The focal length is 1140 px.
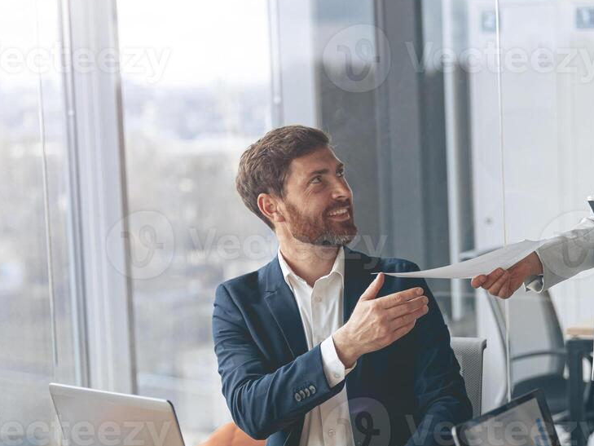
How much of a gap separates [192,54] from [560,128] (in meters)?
1.54

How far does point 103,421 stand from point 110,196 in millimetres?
2455

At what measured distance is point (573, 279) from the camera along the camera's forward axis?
12.8 ft

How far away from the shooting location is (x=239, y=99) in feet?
15.4

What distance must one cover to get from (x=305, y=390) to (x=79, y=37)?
2487 mm

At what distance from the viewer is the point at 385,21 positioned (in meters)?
4.36

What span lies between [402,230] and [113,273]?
114 cm

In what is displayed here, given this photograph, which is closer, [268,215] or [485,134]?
[268,215]

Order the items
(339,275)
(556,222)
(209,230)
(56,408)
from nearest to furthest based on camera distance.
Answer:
(56,408), (339,275), (556,222), (209,230)

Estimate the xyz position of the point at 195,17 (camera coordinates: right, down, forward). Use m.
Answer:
(-0.40, -0.81, 4.64)

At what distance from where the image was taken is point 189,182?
4692 mm

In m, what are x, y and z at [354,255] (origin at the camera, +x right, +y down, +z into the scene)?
(0.13, 0.08, 2.69)

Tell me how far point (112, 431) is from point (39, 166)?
2305 mm

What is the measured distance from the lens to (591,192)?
152 inches

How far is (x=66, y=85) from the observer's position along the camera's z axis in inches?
173

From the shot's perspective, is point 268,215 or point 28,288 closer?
point 268,215

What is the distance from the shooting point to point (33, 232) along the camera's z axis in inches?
166

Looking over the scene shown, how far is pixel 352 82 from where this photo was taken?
14.6 ft

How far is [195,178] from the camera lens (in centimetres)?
471

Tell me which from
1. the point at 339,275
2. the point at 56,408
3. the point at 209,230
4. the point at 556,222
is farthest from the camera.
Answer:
the point at 209,230

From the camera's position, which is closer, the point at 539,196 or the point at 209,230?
the point at 539,196

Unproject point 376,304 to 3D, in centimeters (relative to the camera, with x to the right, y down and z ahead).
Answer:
(16, 16, 229)

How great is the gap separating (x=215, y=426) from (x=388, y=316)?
2.68 m
